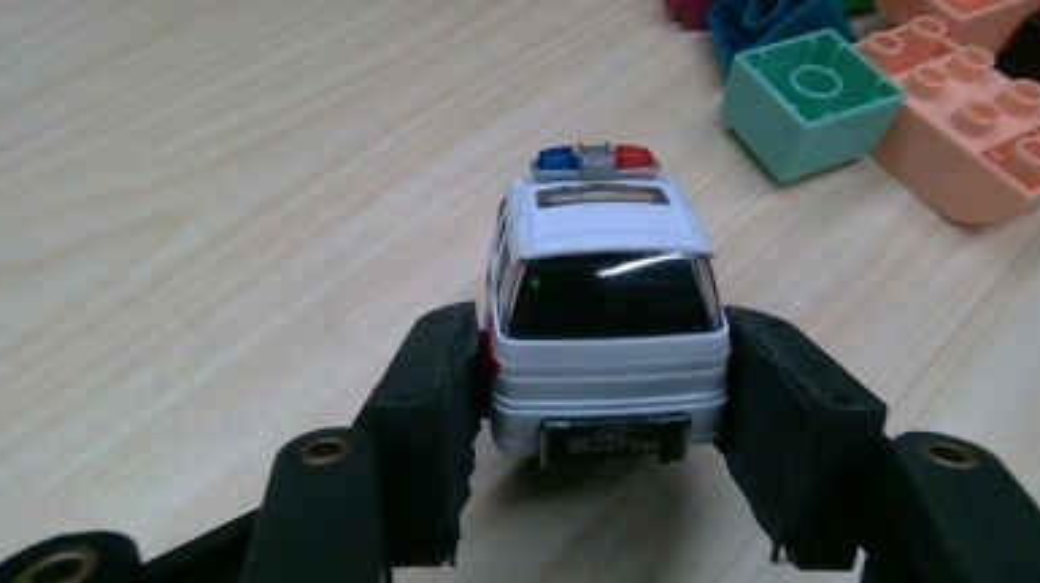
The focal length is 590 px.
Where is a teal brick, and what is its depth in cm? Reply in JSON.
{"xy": [811, 103], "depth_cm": 15.0}
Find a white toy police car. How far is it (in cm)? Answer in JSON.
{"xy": [601, 317], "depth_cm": 8.2}
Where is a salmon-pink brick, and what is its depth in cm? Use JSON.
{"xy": [987, 128], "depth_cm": 14.3}
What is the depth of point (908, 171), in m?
0.159
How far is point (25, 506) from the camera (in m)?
0.118
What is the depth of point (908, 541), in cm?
6.0
